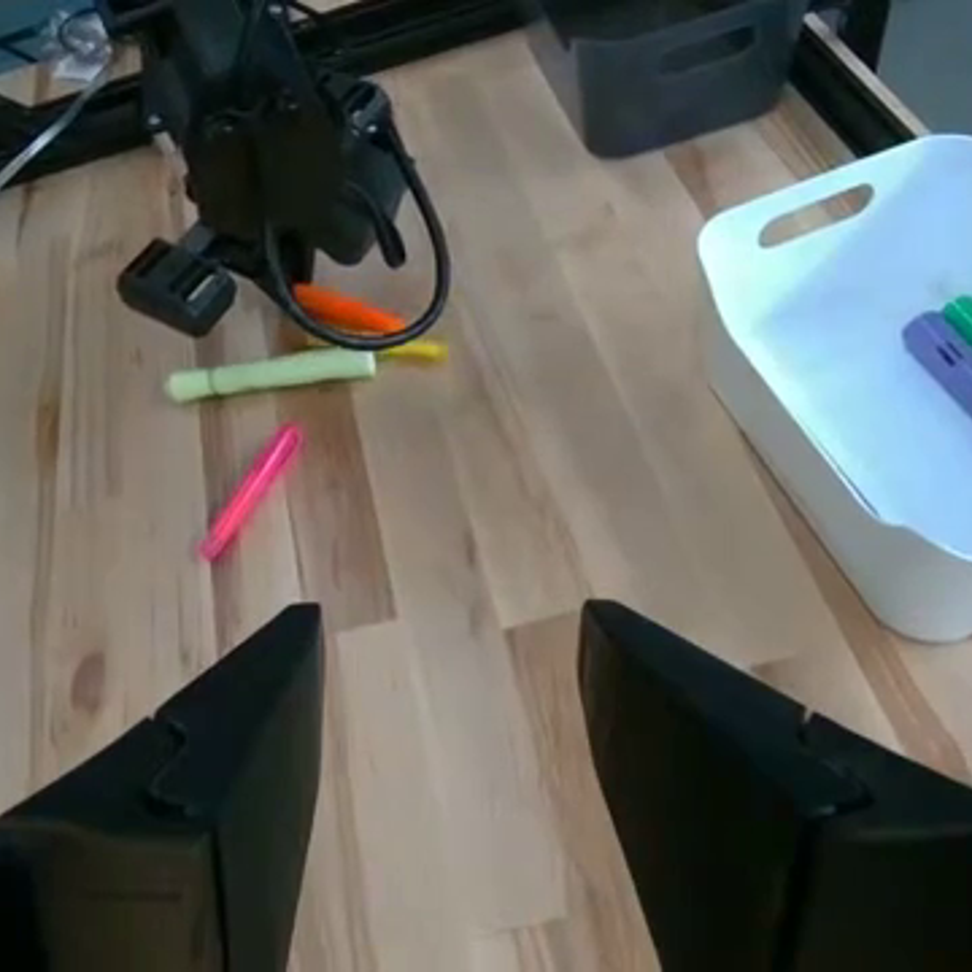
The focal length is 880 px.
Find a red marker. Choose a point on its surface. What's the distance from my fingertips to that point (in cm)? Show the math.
Where the fingertips would meet: at (462, 632), depth ≈ 10.9 cm
Red marker: at (282, 449), depth ≈ 46.6 cm
Ahead = object depth - fingertip depth = 46.6 - 10.9 = 35.7 cm
Right of the fingertips ≈ -6.1 cm
Down from the fingertips ≈ -3.7 cm
Straight-line distance = √(ahead² + right² + down²) = √(35.7² + (-6.1)² + (-3.7)²) = 36.4 cm
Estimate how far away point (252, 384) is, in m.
0.498
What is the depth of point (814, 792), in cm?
6.1
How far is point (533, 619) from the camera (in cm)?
38.9
